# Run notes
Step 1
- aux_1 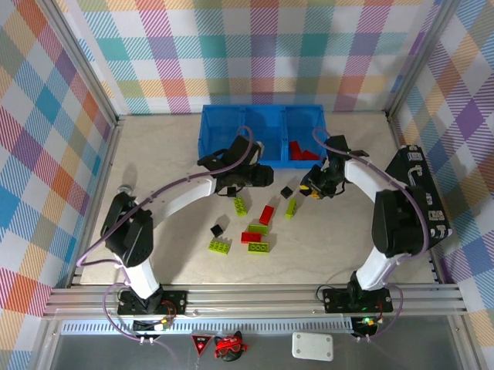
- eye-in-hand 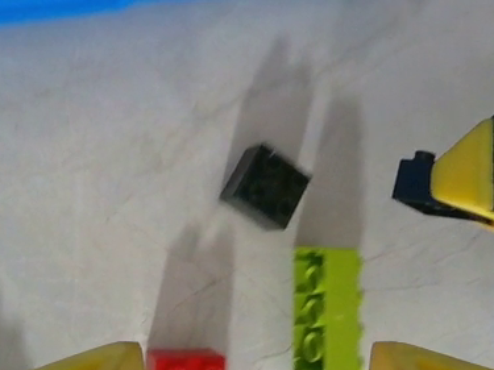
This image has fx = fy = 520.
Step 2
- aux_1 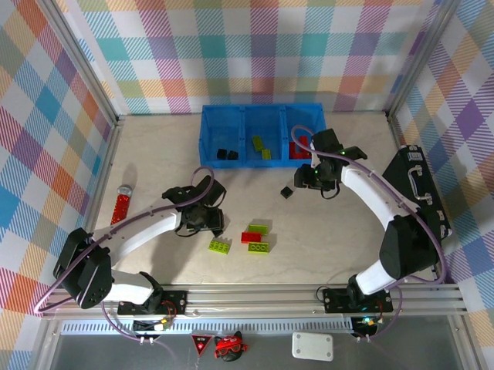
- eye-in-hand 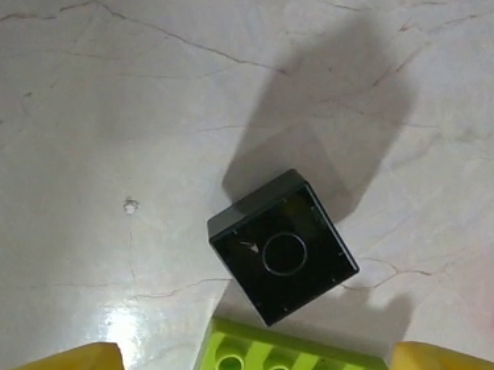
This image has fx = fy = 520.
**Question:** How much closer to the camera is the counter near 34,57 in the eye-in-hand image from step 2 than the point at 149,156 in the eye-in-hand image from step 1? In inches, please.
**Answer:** 3.8 inches

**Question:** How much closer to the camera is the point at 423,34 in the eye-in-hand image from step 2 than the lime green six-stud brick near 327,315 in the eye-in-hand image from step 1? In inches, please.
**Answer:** 3.2 inches

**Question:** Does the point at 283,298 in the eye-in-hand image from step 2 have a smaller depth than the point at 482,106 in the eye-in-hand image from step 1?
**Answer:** yes

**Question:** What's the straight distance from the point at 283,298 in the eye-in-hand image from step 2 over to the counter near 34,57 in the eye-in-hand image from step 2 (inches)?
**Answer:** 3.9 inches

